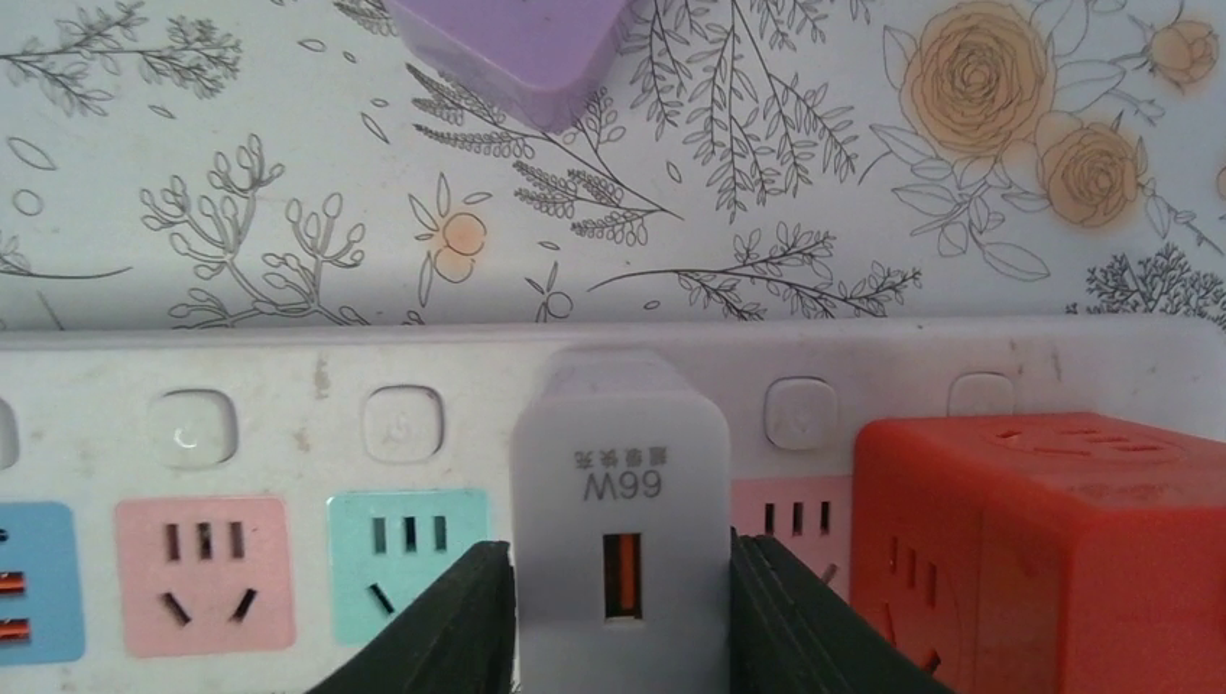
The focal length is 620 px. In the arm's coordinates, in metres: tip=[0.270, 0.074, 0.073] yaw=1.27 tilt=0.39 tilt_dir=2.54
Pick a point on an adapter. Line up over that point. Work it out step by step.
Adapter: at (619, 440)
Where the gripper would land: (628, 573)
Gap right in the image ≈ -0.002 m
Gap up in the image ≈ 0.024 m
Image right, in the arm's axes = (cos(yaw), sin(yaw)) = (cos(1.27), sin(1.27)) = (0.296, 0.955)
Image up, in the arm's axes = (-sin(yaw), cos(yaw)) = (-0.955, 0.296)
Move = gap right · image right + gap up · image up = -0.002 · (0.296, 0.955) + 0.024 · (-0.955, 0.296) = (-0.024, 0.005) m
Target = tip + move = (0.270, 0.074) + (-0.024, 0.005) = (0.246, 0.079) m
Distance to move = √((-0.024)² + 0.005²) = 0.025 m
Lined up before the move (within 0.02 m)? 0.025 ≥ 0.02, so no
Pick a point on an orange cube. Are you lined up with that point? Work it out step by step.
Orange cube: at (1040, 521)
Where the gripper would land: (628, 573)
Gap right in the image ≈ 0.054 m
Gap up in the image ≈ 0.012 m
Image right, in the arm's axes = (cos(yaw), sin(yaw)) = (cos(1.27), sin(1.27)) = (0.296, 0.955)
Image up, in the arm's axes = (-sin(yaw), cos(yaw)) = (-0.955, 0.296)
Move = gap right · image right + gap up · image up = 0.054 · (0.296, 0.955) + 0.012 · (-0.955, 0.296) = (0.005, 0.055) m
Target = tip + move = (0.270, 0.074) + (0.005, 0.055) = (0.275, 0.129) m
Distance to move = √(0.005² + 0.055²) = 0.055 m
Lined up (within 0.02 m)? 0.055 ≥ 0.02, so no
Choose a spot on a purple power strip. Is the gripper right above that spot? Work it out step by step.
Purple power strip: at (525, 51)
Where the gripper would land: (628, 573)
Gap right in the image ≈ -0.016 m
Gap up in the image ≈ 0.091 m
Image right, in the arm's axes = (cos(yaw), sin(yaw)) = (cos(1.27), sin(1.27)) = (0.296, 0.955)
Image up, in the arm's axes = (-sin(yaw), cos(yaw)) = (-0.955, 0.296)
Move = gap right · image right + gap up · image up = -0.016 · (0.296, 0.955) + 0.091 · (-0.955, 0.296) = (-0.092, 0.012) m
Target = tip + move = (0.270, 0.074) + (-0.092, 0.012) = (0.178, 0.086) m
Distance to move = √((-0.092)² + 0.012²) = 0.093 m
Lined up (within 0.02 m)? 0.093 ≥ 0.02, so no
